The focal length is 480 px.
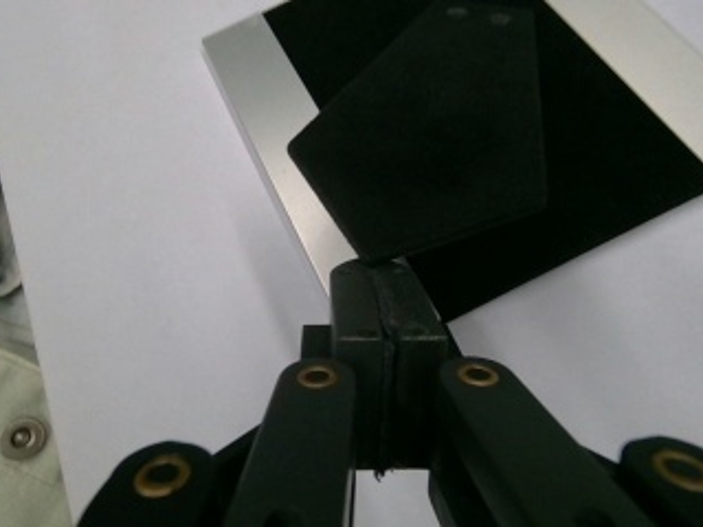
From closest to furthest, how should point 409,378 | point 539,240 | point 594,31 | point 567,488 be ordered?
1. point 567,488
2. point 409,378
3. point 539,240
4. point 594,31

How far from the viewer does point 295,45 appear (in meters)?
0.202

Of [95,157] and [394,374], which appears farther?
[95,157]

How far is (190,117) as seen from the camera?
0.195 meters

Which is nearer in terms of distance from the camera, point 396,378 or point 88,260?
point 396,378

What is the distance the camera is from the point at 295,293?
6.49 inches

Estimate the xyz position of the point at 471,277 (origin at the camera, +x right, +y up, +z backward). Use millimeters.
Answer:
(39, -5, -159)

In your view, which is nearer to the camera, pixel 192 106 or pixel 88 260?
pixel 88 260

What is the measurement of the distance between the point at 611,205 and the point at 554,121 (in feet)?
0.121

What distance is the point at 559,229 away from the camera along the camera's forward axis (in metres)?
0.163

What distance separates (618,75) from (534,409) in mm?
166

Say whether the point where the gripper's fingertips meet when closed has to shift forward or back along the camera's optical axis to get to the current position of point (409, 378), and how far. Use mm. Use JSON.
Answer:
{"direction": "back", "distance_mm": 36}

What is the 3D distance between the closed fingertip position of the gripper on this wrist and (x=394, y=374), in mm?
37

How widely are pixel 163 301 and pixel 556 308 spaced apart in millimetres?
133

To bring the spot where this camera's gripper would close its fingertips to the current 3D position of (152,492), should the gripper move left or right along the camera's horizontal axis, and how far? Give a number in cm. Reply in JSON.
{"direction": "left", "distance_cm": 2.5}

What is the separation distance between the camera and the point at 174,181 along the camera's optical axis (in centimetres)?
18.5

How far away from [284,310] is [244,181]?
5.5cm

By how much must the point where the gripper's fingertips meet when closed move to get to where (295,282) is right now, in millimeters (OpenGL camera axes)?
(-23, 0, -53)

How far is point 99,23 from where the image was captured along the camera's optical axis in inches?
8.61

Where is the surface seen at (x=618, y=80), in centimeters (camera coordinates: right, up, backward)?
(9.9, 6.8, -18.1)

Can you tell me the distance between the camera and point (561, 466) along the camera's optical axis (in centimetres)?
5.4

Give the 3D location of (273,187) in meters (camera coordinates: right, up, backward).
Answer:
(-0.030, 0.029, -0.179)

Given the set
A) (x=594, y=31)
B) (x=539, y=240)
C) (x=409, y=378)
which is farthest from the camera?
(x=594, y=31)

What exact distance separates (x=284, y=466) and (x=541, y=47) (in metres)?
0.191

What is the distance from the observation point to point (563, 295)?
0.157m

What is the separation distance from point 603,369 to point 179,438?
134 mm

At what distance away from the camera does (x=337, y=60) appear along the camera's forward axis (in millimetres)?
197
